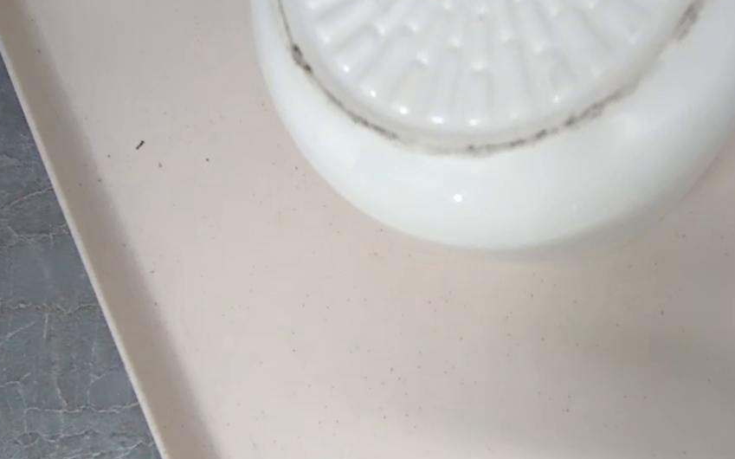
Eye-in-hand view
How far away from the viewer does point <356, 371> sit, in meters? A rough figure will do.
0.18 meters

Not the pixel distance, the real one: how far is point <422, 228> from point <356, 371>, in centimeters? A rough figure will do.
9 centimeters

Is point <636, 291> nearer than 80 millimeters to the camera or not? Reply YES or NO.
NO

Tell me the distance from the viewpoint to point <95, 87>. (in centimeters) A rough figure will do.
25 centimeters

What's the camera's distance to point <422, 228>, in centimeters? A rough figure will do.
11 centimeters

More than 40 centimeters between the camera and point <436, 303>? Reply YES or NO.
NO

